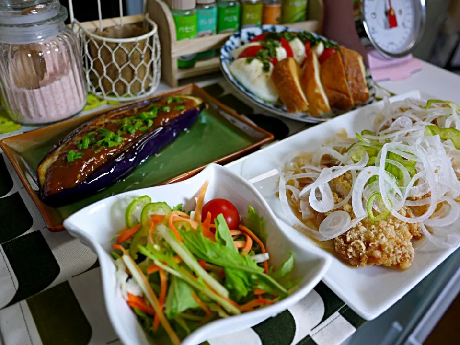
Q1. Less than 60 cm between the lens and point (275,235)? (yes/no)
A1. yes

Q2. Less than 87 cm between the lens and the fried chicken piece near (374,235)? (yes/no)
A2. yes

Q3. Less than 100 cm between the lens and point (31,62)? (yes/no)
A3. yes

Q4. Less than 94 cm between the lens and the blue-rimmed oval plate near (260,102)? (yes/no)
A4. yes

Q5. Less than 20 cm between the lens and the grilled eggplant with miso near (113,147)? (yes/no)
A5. no

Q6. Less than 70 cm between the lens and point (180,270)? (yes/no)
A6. yes

